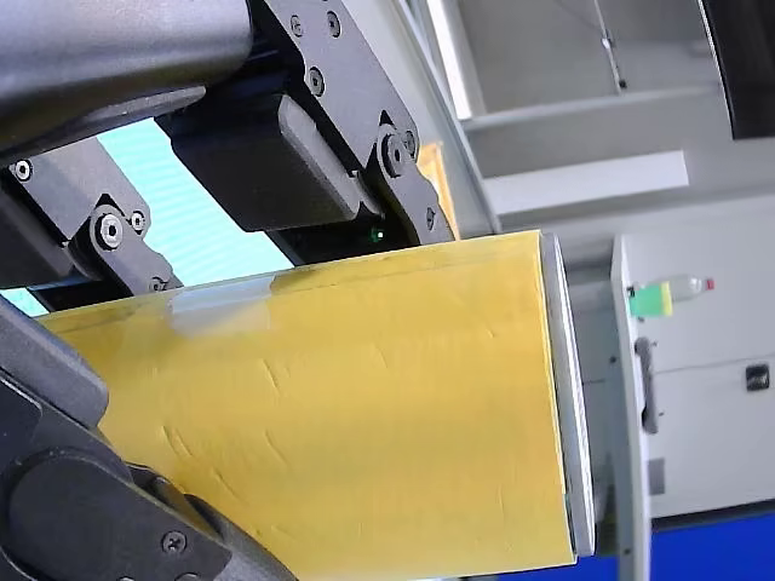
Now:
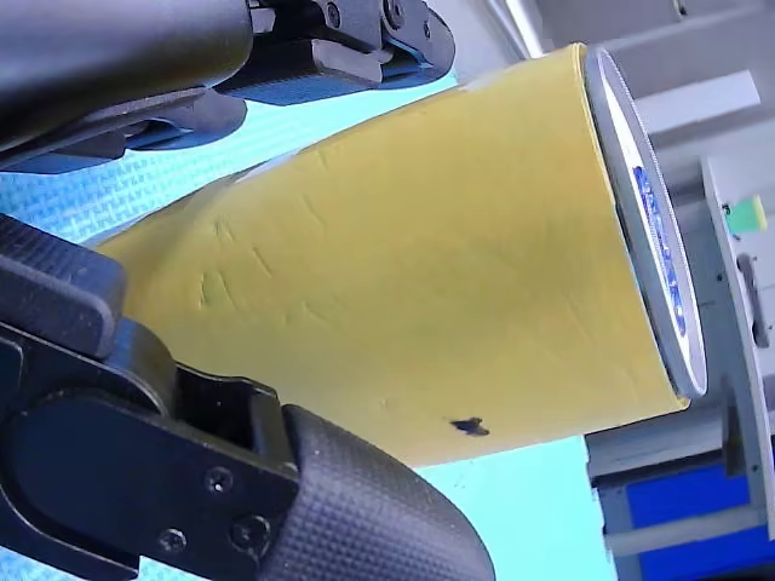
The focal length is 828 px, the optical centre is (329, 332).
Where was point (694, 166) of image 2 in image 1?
[606, 242]
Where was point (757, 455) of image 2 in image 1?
[630, 538]
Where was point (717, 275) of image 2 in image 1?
[611, 357]
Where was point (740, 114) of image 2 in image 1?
[664, 195]
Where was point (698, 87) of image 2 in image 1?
[624, 163]
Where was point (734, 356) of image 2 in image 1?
[618, 438]
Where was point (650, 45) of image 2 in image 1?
[582, 115]
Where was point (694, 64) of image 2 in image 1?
[624, 140]
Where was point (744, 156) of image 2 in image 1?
[660, 238]
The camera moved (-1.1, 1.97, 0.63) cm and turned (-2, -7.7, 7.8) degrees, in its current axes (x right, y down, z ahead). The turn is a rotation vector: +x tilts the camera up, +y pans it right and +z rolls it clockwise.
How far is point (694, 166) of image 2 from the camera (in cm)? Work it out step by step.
Match in image 1: (606, 242)
Lens distortion: too large to triangulate
Depth ≈ 209.8 cm
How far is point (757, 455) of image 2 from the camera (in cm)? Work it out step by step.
Match in image 1: (630, 538)
Lens distortion: too large to triangulate
Depth ≈ 151.1 cm
